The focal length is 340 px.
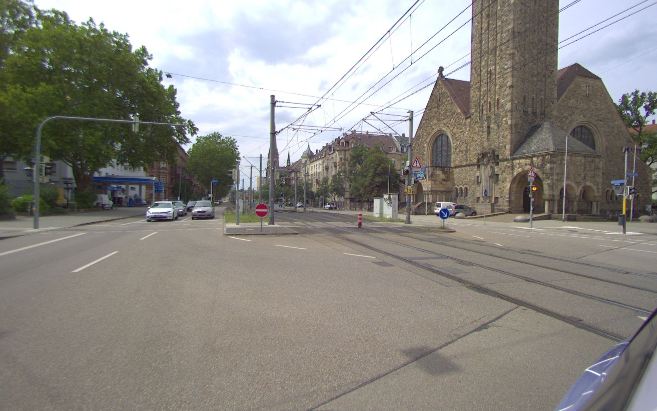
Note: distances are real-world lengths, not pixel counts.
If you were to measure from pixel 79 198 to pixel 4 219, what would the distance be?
1602 centimetres

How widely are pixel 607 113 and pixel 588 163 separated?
663 inches

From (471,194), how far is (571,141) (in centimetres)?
1285

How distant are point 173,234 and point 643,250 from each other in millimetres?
17655

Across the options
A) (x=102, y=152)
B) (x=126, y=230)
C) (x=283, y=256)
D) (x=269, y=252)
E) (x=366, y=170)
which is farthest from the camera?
(x=366, y=170)

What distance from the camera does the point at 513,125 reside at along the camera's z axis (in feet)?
130

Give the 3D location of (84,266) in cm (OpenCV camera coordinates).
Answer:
(-559, 147, 793)

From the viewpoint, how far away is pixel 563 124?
43806 millimetres

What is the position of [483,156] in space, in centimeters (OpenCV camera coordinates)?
(2047, -556, 4354)

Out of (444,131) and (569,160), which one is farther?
(444,131)

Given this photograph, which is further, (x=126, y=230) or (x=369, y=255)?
(x=126, y=230)

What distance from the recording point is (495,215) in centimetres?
3837

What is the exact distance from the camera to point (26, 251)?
403 inches

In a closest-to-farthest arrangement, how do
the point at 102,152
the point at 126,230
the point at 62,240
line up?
the point at 62,240, the point at 126,230, the point at 102,152

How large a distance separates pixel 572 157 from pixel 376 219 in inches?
912

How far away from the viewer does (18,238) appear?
13.5 metres

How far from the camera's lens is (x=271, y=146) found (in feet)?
66.1

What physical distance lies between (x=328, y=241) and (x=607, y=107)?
52.8 m

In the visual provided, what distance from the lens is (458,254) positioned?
376 inches

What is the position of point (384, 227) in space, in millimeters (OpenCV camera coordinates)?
(3353, 1397, 18822)

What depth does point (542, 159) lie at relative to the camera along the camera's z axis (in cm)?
3577

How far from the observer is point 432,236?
48.1ft

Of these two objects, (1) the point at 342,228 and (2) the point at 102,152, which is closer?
(1) the point at 342,228
